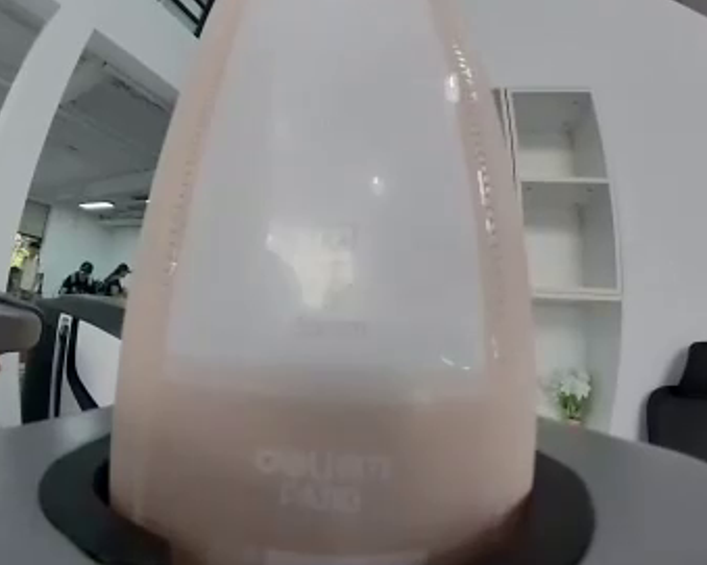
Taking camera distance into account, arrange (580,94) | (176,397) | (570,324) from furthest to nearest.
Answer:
(570,324) > (580,94) > (176,397)

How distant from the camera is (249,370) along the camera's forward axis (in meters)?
0.07

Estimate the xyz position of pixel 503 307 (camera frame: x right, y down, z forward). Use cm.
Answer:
(3.6, 0.6, 7.3)

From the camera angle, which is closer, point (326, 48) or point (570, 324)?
point (326, 48)

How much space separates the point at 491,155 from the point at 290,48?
6.5 centimetres

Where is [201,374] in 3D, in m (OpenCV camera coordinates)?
(-0.033, 0.021, 0.064)

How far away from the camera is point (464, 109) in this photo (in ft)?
0.26

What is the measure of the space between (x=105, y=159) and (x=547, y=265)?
378.7 centimetres

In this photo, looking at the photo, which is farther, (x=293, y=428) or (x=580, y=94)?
(x=580, y=94)

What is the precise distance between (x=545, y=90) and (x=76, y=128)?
3.25 metres

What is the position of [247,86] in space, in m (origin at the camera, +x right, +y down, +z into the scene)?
(-0.028, -0.054, 0.073)

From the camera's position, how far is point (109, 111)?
67.66 inches

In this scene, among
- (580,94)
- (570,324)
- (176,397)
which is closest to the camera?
(176,397)

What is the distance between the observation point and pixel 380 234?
0.07 m

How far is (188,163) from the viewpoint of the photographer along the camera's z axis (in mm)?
69

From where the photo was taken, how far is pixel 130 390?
60mm

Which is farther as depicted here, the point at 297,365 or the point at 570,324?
the point at 570,324

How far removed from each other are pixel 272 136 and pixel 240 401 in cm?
6.4

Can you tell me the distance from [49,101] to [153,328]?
5.337 feet

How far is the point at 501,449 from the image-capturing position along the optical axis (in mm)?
68

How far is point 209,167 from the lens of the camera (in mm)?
70

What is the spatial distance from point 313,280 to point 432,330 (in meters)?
0.03

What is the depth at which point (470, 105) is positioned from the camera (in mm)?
80
